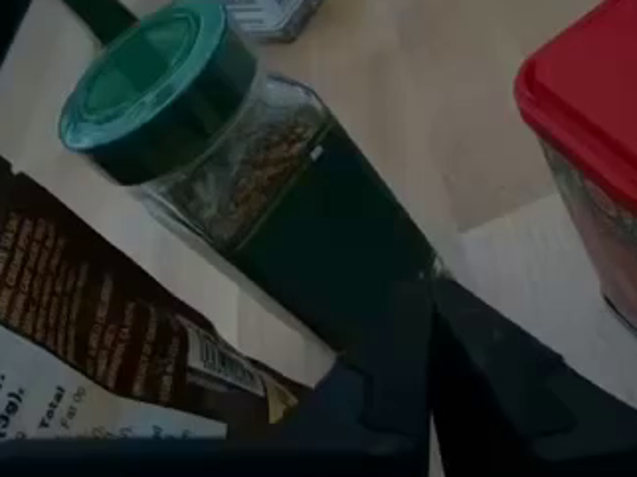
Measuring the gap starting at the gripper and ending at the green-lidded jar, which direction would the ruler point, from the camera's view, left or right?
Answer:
left
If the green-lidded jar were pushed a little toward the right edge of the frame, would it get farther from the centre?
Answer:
no
